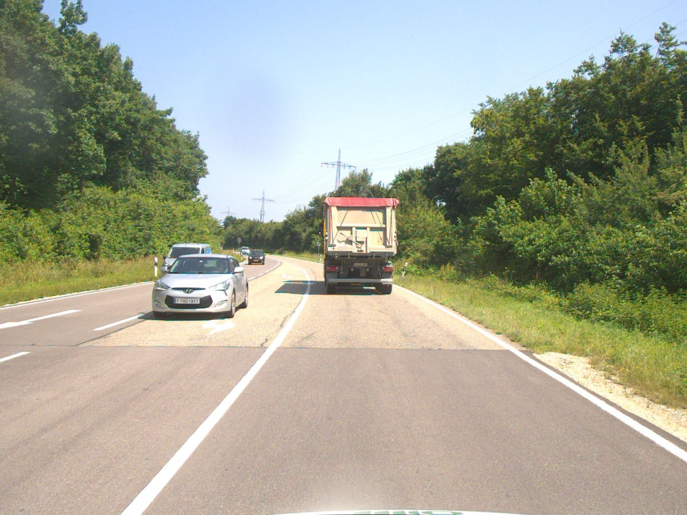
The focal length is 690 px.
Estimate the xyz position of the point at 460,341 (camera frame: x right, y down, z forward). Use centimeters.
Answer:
(203, 140, 1201)

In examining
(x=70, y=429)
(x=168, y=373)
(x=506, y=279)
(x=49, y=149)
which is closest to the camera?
(x=70, y=429)

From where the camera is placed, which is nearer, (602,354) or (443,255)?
(602,354)

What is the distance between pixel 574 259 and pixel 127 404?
1914 cm

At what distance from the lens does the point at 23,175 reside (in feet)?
166

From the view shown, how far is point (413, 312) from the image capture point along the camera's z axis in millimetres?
17664

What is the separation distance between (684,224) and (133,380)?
1378 centimetres

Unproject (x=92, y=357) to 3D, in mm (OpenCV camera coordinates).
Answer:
(-3568, 1362, 10029)

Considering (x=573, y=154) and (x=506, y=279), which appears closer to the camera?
(x=506, y=279)

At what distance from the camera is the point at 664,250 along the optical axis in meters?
17.7

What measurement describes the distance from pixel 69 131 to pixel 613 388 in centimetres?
4609

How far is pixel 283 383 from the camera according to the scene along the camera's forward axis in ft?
27.2

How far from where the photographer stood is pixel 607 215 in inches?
945

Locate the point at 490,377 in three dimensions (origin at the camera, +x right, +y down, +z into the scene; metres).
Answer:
(1.84, 1.42, 8.58)

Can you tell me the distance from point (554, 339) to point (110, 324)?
8693 mm

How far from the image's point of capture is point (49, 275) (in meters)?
28.4

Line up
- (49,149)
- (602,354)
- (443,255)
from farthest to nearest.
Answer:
(49,149) → (443,255) → (602,354)

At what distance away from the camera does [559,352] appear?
1110 cm

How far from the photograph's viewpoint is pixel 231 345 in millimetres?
11382

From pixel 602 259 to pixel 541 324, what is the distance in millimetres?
7975

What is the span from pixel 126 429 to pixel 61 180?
4908cm

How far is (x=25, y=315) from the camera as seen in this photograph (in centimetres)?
1626

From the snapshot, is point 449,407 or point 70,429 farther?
point 449,407
